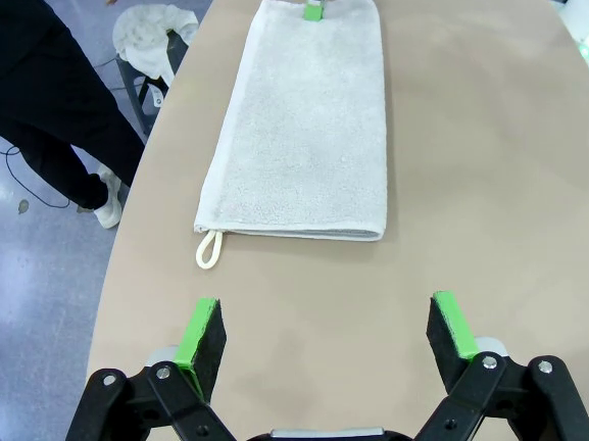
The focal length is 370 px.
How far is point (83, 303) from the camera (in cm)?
117.8
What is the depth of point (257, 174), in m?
0.362
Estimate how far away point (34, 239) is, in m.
1.308
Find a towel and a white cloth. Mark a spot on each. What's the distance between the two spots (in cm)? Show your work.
Towel: at (298, 167), depth ≈ 36.5 cm
White cloth: at (141, 28), depth ≈ 112.8 cm
Offset across the image ≈ 88.0 cm
Depth offset = 112.8 - 36.5 = 76.3 cm
Distance = √(offset across the image² + depth offset²) = √(88.0² + 76.3²) = 116.5 cm
